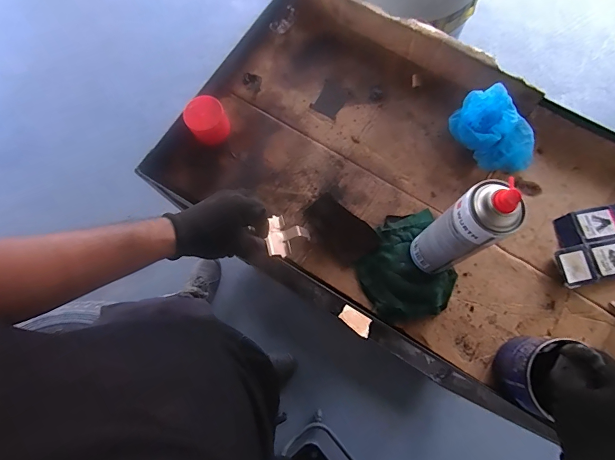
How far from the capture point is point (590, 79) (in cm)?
158.9

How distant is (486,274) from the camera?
23.17 inches

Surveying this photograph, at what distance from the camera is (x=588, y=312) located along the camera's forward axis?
22.45 inches

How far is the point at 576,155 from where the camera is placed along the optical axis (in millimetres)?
636

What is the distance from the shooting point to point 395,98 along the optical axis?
0.667m

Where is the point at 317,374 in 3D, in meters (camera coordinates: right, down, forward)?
(0.037, 0.556, 1.466)

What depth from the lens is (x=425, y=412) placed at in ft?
4.296

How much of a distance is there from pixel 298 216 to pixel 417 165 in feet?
0.708

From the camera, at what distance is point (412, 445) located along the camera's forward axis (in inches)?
50.25

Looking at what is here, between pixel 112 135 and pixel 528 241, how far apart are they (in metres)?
1.578

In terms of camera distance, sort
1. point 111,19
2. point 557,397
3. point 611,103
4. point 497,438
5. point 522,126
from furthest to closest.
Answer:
point 111,19 > point 611,103 > point 497,438 > point 522,126 > point 557,397

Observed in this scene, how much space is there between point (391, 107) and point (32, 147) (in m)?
1.582

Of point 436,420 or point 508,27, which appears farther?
point 508,27

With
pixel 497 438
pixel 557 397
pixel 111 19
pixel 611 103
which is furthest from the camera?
pixel 111 19

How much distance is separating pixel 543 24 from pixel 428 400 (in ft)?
5.350

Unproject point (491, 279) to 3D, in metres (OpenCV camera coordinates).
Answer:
(0.282, 0.076, 0.586)

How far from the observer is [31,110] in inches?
64.09

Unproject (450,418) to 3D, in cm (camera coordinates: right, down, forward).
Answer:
(47.3, 62.5, 126.4)

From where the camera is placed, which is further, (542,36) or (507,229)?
(542,36)

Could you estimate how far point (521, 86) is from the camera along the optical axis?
0.616 meters

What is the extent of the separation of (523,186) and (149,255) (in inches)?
22.65

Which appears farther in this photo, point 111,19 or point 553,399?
point 111,19

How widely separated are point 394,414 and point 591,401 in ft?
3.558
